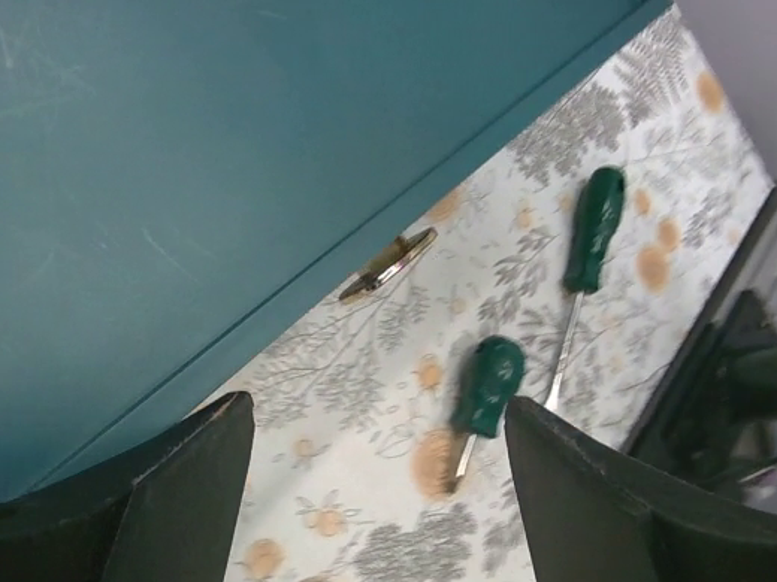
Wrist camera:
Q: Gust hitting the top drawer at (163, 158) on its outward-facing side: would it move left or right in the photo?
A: Right.
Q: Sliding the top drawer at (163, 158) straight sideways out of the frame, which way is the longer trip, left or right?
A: Right.
